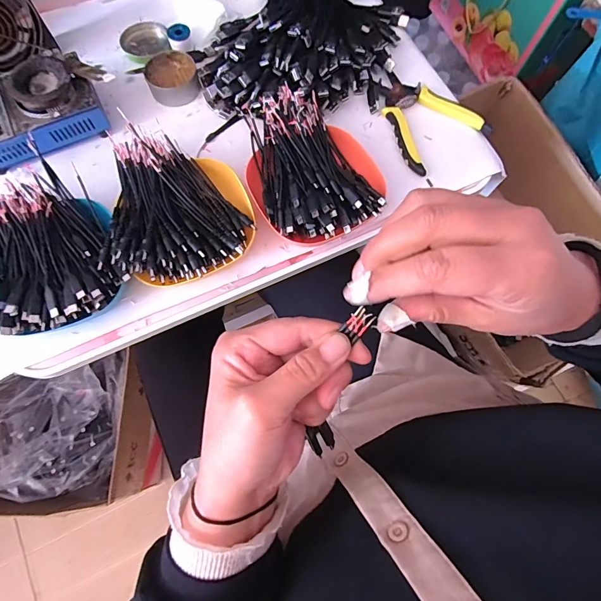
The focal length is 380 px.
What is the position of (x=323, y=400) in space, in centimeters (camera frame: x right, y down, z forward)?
(1.3, 5.5, 21.2)

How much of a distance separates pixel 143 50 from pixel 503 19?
0.68 m

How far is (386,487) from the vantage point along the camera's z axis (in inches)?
9.89

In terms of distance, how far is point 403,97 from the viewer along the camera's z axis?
0.48m

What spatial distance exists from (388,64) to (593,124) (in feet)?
1.23

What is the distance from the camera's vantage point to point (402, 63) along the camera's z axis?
0.51m

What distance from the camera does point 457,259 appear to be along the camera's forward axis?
0.563 feet

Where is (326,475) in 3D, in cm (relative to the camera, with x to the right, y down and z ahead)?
(2.1, 14.6, 31.8)

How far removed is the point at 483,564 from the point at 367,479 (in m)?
0.09

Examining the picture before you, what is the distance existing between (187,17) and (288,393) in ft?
1.82

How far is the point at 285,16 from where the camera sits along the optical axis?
0.48 m

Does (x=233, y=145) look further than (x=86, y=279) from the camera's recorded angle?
Yes

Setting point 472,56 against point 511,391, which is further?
point 472,56

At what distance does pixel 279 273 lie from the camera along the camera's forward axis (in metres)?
0.42

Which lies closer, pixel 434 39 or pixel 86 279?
pixel 86 279

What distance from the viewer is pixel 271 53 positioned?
18.16 inches

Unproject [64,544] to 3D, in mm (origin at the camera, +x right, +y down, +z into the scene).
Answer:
(-507, 523, 820)

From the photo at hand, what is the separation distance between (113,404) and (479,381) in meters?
0.59

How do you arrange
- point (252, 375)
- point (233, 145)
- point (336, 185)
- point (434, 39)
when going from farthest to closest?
point (434, 39), point (233, 145), point (336, 185), point (252, 375)

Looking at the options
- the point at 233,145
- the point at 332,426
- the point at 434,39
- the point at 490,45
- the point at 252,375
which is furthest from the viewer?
the point at 434,39

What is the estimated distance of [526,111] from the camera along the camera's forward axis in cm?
64.4

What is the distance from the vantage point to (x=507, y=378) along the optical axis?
60.2cm

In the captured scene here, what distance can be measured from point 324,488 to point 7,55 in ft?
2.03
